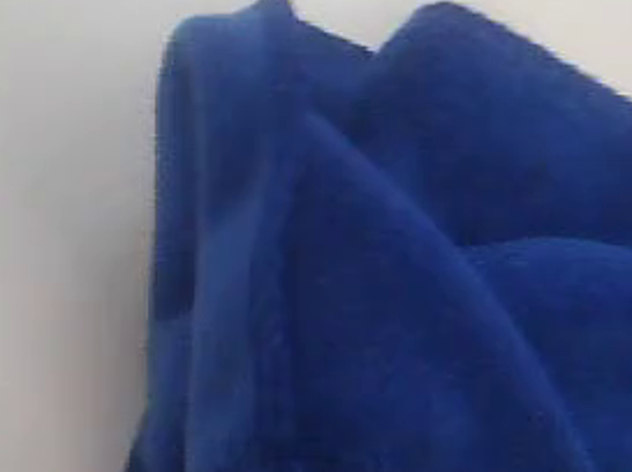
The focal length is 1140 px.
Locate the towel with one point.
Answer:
[501, 311]

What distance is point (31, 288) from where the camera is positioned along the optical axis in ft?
0.67

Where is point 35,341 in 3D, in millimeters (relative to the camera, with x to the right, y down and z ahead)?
(-50, 19, 200)

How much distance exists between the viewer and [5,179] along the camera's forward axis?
0.21 metres

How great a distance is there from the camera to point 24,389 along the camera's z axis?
0.20m

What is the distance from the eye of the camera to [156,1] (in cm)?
23.9

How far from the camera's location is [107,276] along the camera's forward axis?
0.690ft

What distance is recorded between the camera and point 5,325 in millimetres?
199

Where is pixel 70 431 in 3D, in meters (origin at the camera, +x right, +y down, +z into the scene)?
(-0.043, 0.034, 0.196)

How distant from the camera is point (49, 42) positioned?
225 mm

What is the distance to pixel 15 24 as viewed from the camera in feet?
0.73
